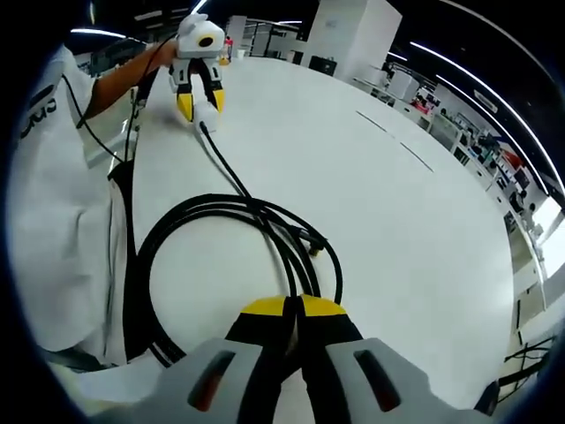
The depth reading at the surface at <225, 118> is twenty-eight centimetres.
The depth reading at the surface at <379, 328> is twelve centimetres.
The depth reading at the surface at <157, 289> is eleven centimetres.
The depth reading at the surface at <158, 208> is fifteen centimetres.
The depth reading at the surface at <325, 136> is thirty-one centimetres.
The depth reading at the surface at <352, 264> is sixteen centimetres.
